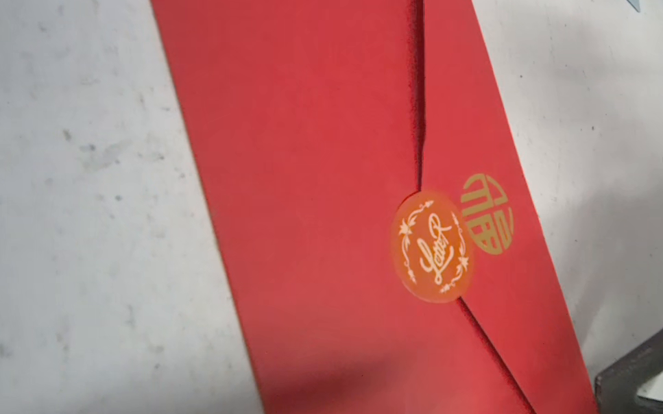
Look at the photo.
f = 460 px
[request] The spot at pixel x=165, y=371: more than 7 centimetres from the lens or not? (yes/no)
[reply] yes
